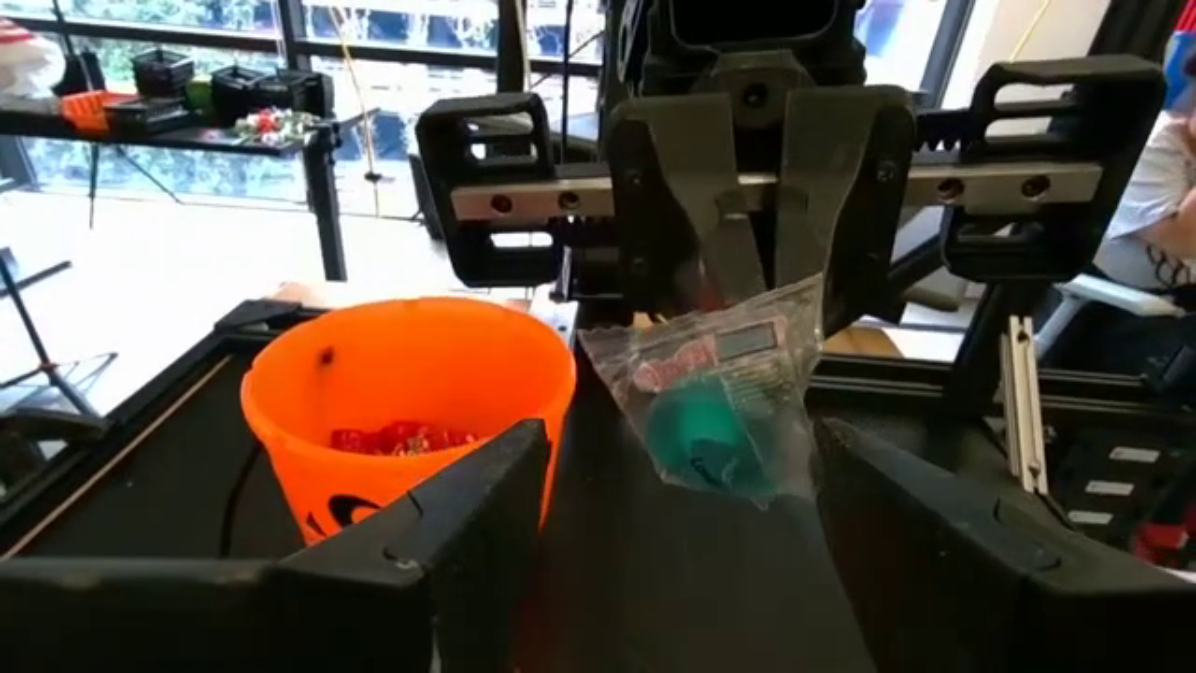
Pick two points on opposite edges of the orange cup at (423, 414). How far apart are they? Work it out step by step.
True size ≈ 15.0 cm
Opposite edges: (255, 431), (568, 401)
Size in the image = √((568 - 255)² + (431 - 401)²) = 314 px
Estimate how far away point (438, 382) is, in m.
0.422
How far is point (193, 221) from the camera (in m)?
3.069
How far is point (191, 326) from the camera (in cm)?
220.9
